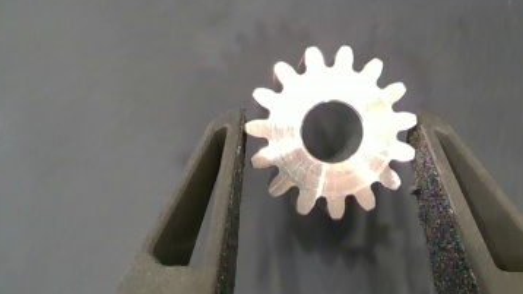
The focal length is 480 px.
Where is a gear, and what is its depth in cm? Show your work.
Position in the image: (333, 179)
Edges: (330, 66), (330, 215)
Span in the image = 215 - 66 = 149 px
Actual span ~ 3.8 cm
Depth = focal length * actual span / span in the image = 480 * 3.8 / 149 = 12.2 cm
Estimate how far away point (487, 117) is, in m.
0.172
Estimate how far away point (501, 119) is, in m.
0.173
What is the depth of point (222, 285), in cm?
7.8
